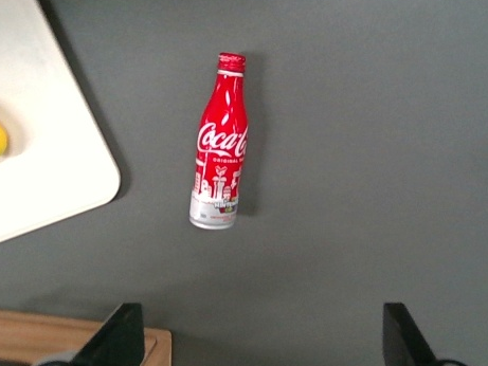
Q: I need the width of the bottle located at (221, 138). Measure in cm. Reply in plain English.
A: The width across the bottle located at (221, 138) works out to 5.0 cm.
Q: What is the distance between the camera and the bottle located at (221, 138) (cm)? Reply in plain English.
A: From where the picture was taken, the bottle located at (221, 138) is about 41.7 cm away.
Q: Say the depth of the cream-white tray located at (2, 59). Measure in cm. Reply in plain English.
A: The depth of the cream-white tray located at (2, 59) is 45.8 cm.
